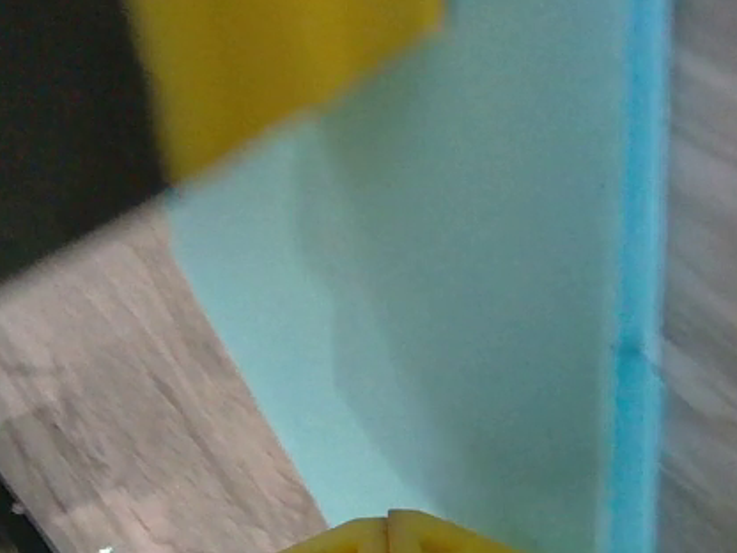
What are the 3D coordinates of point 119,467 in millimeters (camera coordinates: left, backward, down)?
(73, -203, 56)

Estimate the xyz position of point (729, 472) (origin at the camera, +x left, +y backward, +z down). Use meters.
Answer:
(-0.037, -0.070, 0.020)

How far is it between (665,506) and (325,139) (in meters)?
0.066

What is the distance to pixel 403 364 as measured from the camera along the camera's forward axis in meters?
0.102

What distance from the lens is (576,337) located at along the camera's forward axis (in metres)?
0.080

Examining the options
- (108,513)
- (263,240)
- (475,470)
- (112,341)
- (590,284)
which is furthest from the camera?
(108,513)

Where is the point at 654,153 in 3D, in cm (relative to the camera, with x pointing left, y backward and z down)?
(-2.8, -6.8, -1.2)

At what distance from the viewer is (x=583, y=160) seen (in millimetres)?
73

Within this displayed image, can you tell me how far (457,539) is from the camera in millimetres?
81

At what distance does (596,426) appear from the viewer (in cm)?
8.1

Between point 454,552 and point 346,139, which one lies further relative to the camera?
point 346,139

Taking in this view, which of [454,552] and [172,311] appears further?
[172,311]

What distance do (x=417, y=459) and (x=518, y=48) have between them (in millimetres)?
62

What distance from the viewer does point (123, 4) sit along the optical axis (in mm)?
55

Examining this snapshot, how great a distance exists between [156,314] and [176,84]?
4.23 inches

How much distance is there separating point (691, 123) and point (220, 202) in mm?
84

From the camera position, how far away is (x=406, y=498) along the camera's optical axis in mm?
110

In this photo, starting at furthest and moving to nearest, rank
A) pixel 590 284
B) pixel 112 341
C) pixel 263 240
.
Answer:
1. pixel 112 341
2. pixel 263 240
3. pixel 590 284

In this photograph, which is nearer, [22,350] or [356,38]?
[356,38]

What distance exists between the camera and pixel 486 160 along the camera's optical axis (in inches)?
3.25

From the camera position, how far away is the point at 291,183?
11.0 centimetres

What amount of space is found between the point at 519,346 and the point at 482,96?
0.031 metres
